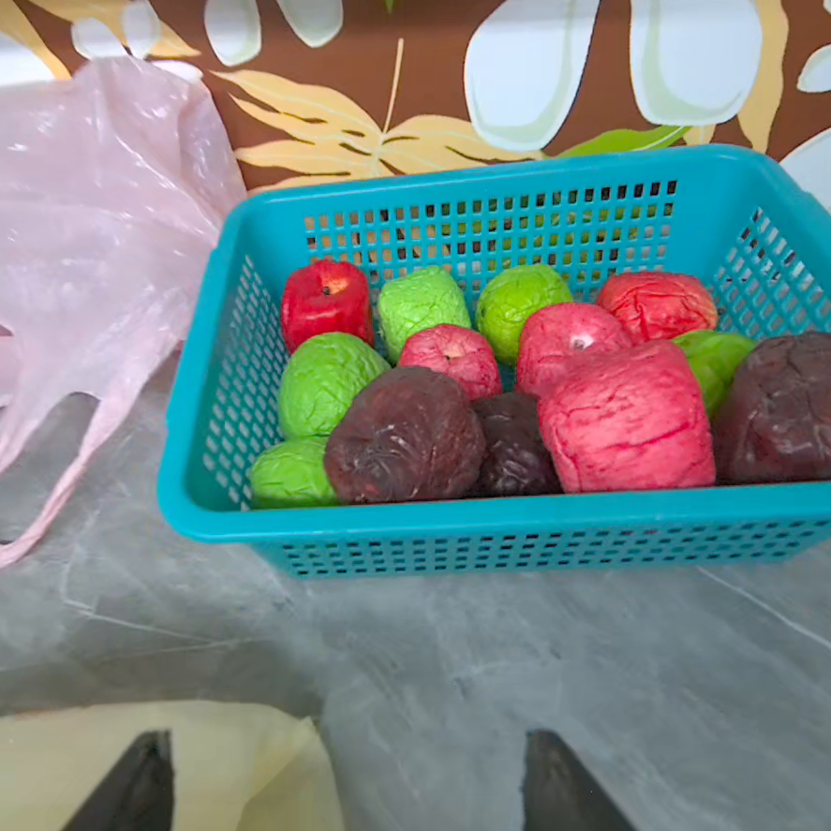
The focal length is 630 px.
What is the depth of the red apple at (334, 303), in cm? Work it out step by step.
Real size ≈ 5.8 cm
Opposite edges: (281, 308), (369, 300)
Size in pixels = sqrt((369 - 281)^2 + (308 - 300)^2) = 88 px
Depth = focal length * real size / size in pixels = 630 * 5.8 / 88 = 41.5 cm
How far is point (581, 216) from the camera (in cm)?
43.1
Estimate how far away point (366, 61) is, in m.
0.45
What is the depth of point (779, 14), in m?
0.38
